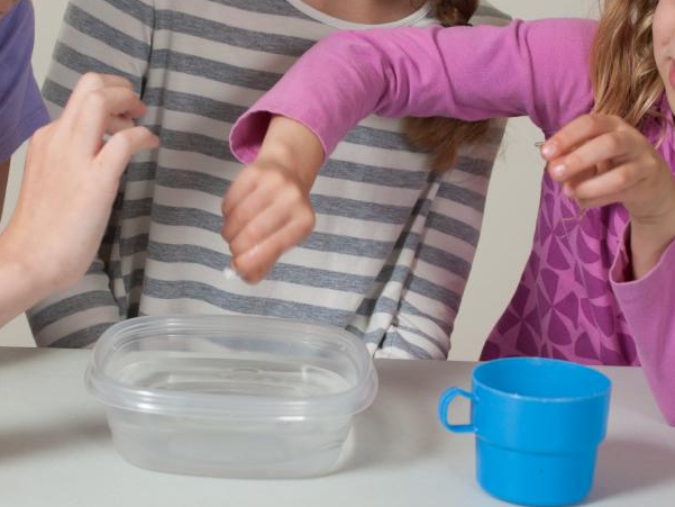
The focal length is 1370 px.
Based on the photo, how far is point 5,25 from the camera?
1303 mm

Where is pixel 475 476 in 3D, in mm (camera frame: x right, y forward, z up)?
(99, 993, -160)

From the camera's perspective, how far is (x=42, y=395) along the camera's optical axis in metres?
1.09

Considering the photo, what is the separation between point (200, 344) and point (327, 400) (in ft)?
0.62

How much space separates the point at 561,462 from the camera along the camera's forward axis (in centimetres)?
94

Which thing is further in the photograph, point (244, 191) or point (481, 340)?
point (481, 340)

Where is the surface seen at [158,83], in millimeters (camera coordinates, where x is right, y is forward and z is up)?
(-190, 1444, 180)

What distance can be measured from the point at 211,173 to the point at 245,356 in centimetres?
41

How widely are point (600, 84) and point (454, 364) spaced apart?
13.6 inches

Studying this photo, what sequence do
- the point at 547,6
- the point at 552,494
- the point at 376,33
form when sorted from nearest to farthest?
the point at 552,494, the point at 376,33, the point at 547,6

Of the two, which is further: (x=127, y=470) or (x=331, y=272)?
(x=331, y=272)

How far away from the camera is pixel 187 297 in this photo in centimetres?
150

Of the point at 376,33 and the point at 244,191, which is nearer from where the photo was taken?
the point at 244,191

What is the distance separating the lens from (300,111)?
122cm

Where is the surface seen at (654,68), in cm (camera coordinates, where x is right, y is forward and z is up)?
(31, 135, 18)

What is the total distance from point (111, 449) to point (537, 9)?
186 cm

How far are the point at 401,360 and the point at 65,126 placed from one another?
0.38 meters

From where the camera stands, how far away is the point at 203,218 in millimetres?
1483

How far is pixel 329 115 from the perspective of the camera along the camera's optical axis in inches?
48.6

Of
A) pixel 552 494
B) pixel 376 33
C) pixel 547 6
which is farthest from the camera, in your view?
pixel 547 6

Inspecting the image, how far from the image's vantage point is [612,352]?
1.44 m

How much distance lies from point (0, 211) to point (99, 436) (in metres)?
0.45

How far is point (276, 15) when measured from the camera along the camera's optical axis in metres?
1.46
